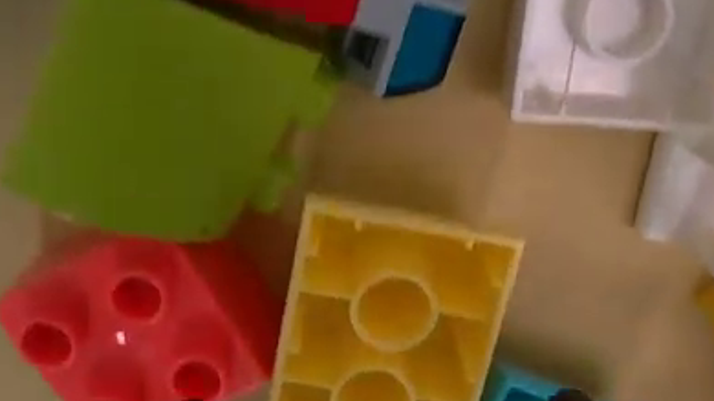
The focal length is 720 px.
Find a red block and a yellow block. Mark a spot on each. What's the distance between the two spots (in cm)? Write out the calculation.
Red block: at (138, 325), depth ≈ 10.9 cm
Yellow block: at (398, 295), depth ≈ 11.9 cm
Offset across the image ≈ 4.0 cm
Depth offset = 11.9 - 10.9 = 1.0 cm
Total distance = sqrt(offset across the image^2 + depth offset^2) = sqrt(4.0^2 + 1.0^2) = 4.1 cm
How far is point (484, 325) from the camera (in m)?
0.12
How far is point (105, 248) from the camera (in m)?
0.11
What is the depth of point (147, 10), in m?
0.09
